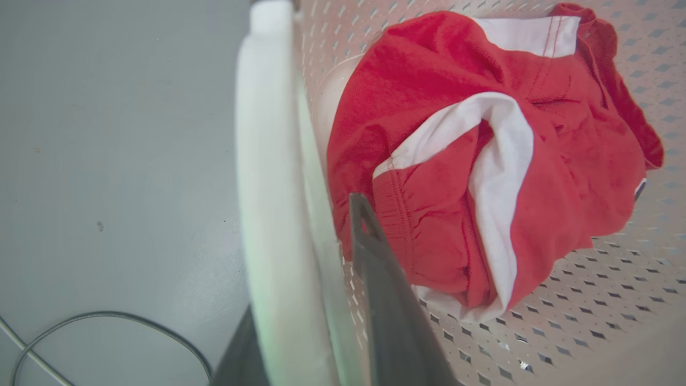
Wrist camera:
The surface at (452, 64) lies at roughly 19.6 centimeters from the camera.
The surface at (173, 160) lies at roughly 37.7 centimeters from the camera.
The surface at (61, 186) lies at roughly 36.6 centimeters from the camera.
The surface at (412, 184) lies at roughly 18.8 centimeters from the camera.
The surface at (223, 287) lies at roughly 38.5 centimeters from the camera.
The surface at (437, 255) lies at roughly 18.6 centimeters from the camera.
